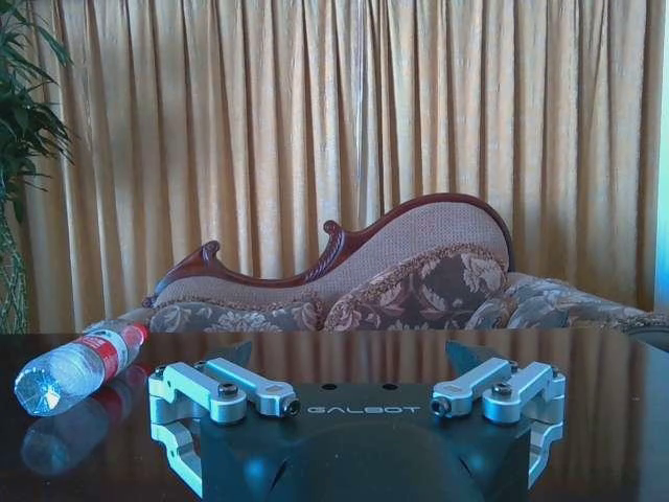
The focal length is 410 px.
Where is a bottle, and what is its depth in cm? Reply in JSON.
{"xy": [70, 371], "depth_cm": 42.6}
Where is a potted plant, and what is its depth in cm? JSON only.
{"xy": [33, 133], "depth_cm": 194.7}
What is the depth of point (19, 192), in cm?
199.2
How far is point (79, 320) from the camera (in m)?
2.499
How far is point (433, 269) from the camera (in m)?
1.582
